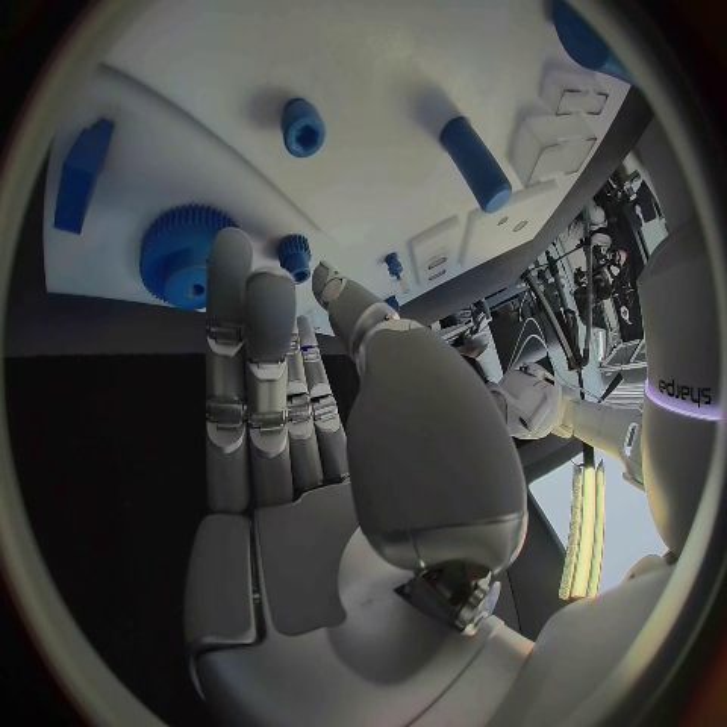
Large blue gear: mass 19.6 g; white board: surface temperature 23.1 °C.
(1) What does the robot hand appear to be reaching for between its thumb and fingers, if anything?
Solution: A small blue gear
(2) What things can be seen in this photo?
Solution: A grey robot hand, blue gears and other blue parts on a white surface, a robot arm and body, and a bright light.
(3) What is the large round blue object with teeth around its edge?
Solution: A gear
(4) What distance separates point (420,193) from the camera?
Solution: Roughly 11.5 cm from the viewpoint.
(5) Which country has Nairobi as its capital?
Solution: Kenya
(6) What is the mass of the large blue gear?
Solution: 19.6 g
